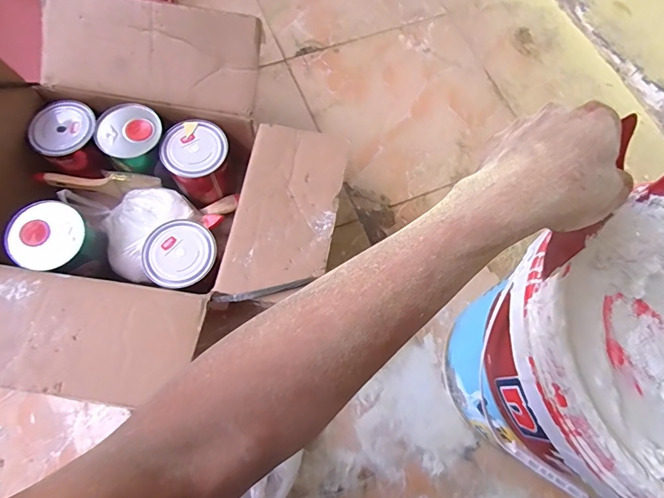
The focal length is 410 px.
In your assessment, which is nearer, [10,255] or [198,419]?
[198,419]

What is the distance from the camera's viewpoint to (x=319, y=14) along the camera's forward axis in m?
0.944

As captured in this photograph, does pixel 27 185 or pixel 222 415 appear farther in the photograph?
pixel 27 185

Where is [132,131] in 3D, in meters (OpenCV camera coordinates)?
(-0.314, -0.185, 0.652)

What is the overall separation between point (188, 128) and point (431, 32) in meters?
0.615

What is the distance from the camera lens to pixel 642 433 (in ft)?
1.099

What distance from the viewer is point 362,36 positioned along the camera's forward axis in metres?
0.932

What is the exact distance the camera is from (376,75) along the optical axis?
2.938 feet

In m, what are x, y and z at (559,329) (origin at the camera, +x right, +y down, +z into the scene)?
(0.189, 0.067, 0.344)

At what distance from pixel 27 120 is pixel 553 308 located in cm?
78.2

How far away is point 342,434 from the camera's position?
654 millimetres

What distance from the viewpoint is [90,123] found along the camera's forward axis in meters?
0.686

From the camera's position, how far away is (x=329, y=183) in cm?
62.1

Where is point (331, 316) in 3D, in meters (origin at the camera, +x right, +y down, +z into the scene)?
(-0.001, 0.038, 0.237)

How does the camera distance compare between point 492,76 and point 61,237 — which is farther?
point 492,76

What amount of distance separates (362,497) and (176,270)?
43.6cm

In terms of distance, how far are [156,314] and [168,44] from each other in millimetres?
418

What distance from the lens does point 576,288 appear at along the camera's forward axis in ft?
1.194

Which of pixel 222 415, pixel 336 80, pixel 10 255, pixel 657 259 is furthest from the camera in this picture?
pixel 336 80

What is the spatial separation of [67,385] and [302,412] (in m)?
0.407

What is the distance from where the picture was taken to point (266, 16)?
94.7 cm

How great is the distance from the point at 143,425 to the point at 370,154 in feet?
2.222

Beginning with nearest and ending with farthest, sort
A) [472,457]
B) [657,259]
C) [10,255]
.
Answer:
[657,259] < [10,255] < [472,457]
